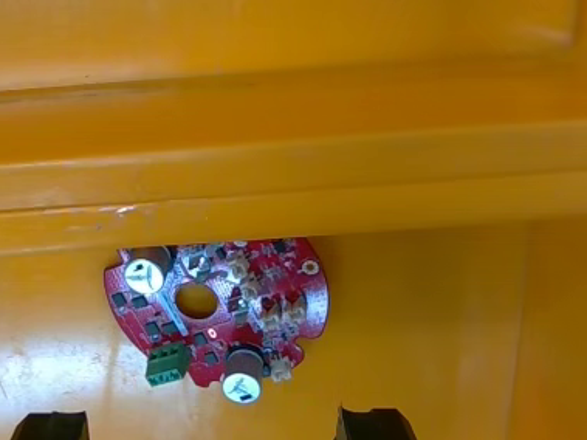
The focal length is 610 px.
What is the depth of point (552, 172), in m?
0.171
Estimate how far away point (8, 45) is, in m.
0.224
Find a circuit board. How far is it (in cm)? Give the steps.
Pixel: (267, 298)
Edges: (118, 322), (327, 305)
Apparent span = √((327 - 118)² + (322 - 305)²) = 210 px
Actual span ≈ 8.8 cm
Depth = focal length × actual span / apparent span = 610 × 8.8 / 210 = 25.6 cm
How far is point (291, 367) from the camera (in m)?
0.254
